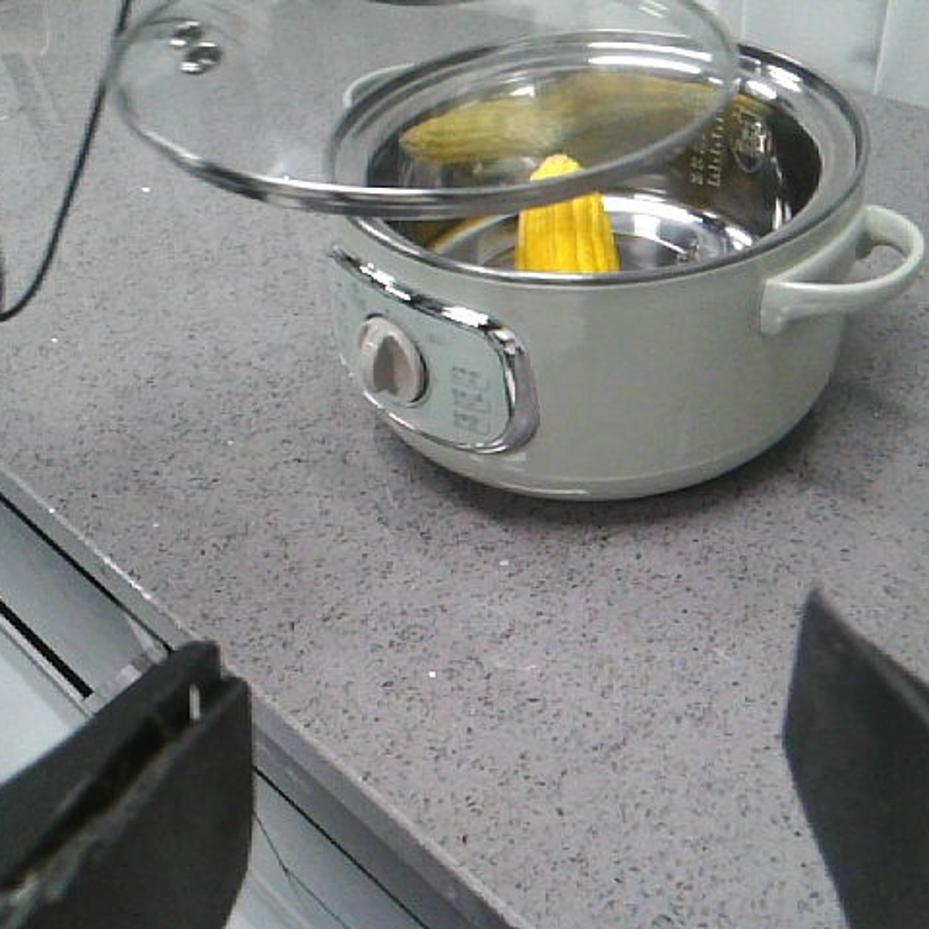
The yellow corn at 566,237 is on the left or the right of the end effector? Right
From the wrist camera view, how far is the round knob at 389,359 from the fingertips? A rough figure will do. 29 cm
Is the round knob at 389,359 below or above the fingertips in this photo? Above
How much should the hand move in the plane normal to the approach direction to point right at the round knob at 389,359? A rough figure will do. 5 cm left, then 4 cm down
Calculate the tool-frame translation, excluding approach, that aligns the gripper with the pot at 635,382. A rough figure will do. 5 cm right, then 4 cm down
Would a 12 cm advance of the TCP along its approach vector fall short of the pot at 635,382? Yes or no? Yes
